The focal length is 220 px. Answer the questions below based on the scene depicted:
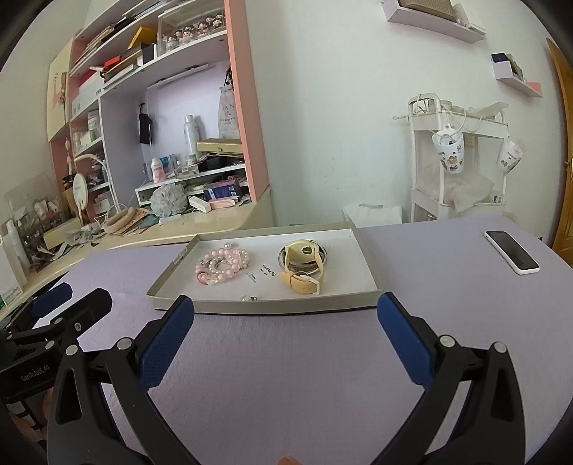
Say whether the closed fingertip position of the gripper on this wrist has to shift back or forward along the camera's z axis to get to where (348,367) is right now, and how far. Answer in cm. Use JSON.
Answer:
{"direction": "forward", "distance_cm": 3.4}

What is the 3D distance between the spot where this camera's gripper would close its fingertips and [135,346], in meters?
0.090

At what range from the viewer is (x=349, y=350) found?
0.591 ft

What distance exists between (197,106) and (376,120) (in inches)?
28.53

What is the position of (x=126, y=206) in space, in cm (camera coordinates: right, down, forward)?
(-68.2, -11.0, 76.3)

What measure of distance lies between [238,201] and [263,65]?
55.7 centimetres

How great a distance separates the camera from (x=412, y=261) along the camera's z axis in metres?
0.287

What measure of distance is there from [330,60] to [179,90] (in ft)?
2.071

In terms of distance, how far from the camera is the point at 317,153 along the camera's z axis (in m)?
0.828

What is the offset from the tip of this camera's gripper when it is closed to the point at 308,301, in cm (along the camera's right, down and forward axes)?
(2.2, 3.5, 9.1)

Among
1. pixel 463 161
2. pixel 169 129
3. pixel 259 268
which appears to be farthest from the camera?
pixel 169 129

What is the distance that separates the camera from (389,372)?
0.148m

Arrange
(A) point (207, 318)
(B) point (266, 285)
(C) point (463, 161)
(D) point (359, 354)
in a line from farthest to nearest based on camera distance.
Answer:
(C) point (463, 161) > (B) point (266, 285) > (A) point (207, 318) > (D) point (359, 354)

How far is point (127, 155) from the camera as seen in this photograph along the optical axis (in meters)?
0.752

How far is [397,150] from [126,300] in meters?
0.975

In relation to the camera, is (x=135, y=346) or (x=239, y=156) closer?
(x=135, y=346)

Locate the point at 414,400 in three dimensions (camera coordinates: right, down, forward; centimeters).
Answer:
(10.4, 13.6, 11.7)

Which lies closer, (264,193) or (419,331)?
(419,331)

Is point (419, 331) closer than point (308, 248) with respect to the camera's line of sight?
Yes

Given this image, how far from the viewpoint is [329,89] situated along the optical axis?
0.705 meters

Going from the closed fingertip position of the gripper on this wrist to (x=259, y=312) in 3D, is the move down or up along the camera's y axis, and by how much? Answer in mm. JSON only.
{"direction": "down", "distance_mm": 52}

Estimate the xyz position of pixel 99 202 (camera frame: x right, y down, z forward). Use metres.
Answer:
(-0.892, -0.145, 0.769)

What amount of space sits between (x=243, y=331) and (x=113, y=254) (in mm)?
461

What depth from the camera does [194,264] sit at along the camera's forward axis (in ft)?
1.157

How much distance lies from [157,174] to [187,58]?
1.507 feet

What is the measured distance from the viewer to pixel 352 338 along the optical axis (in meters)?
0.192

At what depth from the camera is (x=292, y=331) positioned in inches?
8.39
